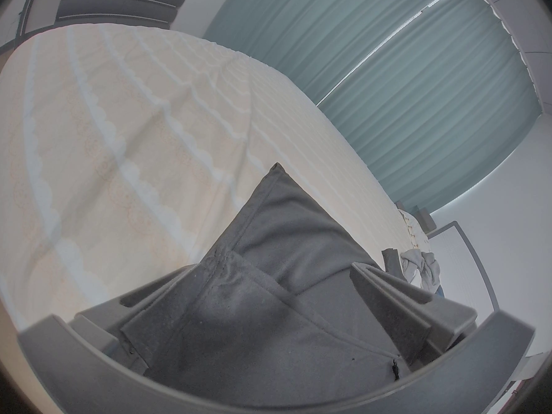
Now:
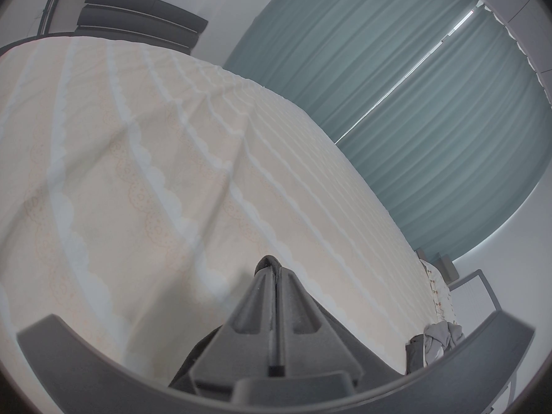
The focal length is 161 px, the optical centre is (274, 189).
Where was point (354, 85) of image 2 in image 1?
[334, 51]
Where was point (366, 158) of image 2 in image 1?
[346, 119]
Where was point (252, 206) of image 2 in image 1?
[264, 132]
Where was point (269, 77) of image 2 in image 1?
[251, 44]
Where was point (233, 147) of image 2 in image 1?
[247, 101]
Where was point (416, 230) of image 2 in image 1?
[394, 183]
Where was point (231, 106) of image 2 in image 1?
[235, 74]
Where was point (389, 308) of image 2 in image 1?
[361, 216]
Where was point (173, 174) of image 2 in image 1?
[222, 112]
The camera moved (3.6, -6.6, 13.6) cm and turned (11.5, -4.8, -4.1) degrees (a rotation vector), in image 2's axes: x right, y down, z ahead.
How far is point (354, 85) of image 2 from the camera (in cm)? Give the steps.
Match in image 1: (334, 51)
Lens distortion: too large to triangulate
Depth ≈ 113.5 cm
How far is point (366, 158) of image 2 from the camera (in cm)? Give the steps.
Match in image 1: (346, 119)
Lens distortion: too large to triangulate
Depth ≈ 125.6 cm
